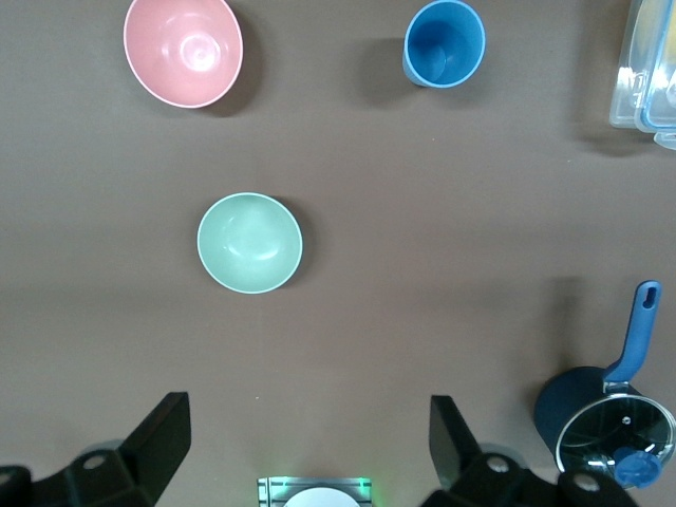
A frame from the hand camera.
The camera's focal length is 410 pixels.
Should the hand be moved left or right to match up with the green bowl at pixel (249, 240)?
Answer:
Left
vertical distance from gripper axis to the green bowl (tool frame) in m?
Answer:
Up by 0.032 m
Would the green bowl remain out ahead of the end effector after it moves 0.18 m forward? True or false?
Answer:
True
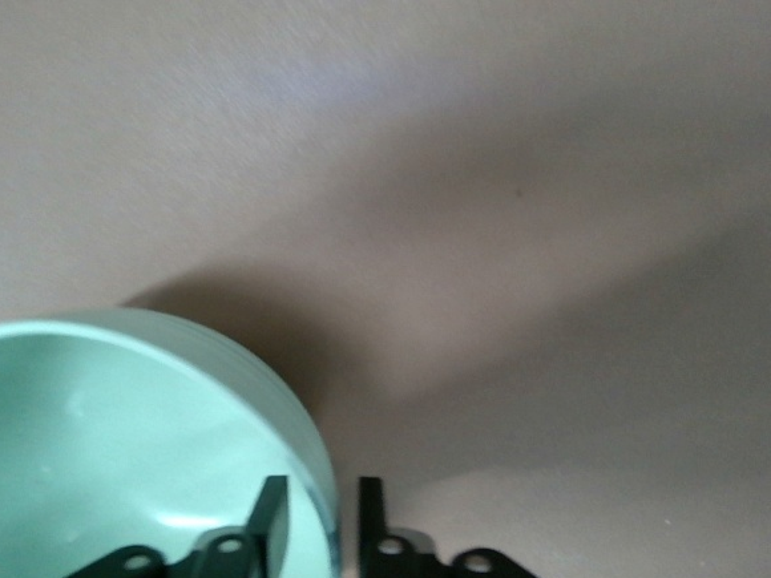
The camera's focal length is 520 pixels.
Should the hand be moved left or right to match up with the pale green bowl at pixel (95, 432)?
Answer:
Left
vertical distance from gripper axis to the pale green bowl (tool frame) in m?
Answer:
Up by 0.015 m
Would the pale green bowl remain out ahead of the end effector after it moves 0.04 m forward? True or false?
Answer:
False
